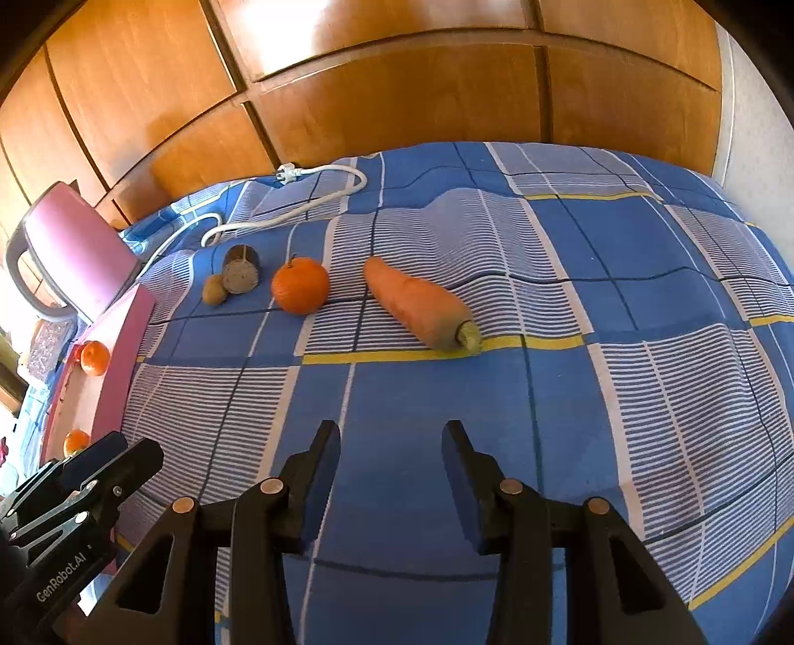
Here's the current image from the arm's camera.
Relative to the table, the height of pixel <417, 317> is 0.7 inches.
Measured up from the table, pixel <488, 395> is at 0.0 inches.
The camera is 5.1 inches above the table.
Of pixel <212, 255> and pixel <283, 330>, pixel <283, 330> is lower.
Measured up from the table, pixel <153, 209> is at 2.9 inches.
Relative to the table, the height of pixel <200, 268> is 0.6 inches.
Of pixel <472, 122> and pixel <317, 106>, pixel <472, 122> is lower.
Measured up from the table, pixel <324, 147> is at 1.7 inches.
